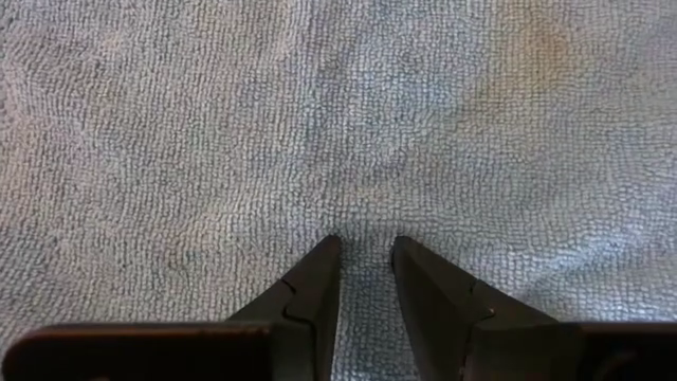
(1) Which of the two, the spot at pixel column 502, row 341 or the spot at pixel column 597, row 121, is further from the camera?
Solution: the spot at pixel column 597, row 121
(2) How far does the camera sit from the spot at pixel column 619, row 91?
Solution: about 11.1 centimetres
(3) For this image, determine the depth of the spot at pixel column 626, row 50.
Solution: about 11.1 centimetres
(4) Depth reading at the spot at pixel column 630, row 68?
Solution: about 11.1 centimetres
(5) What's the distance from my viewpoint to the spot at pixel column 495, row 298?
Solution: about 6.6 centimetres
